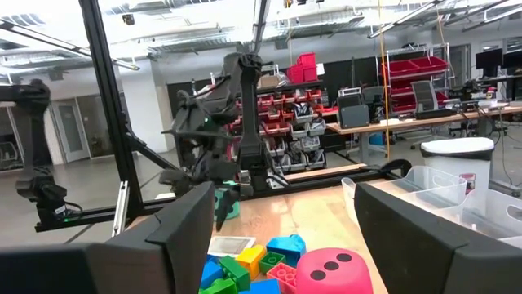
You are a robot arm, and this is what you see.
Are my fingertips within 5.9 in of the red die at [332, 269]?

no

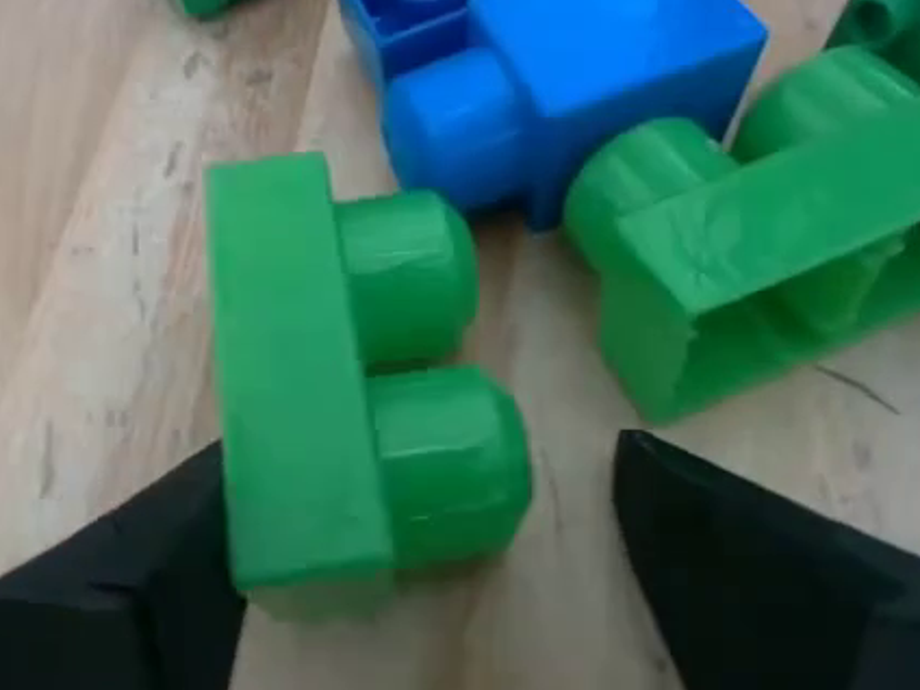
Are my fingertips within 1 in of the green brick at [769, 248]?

no

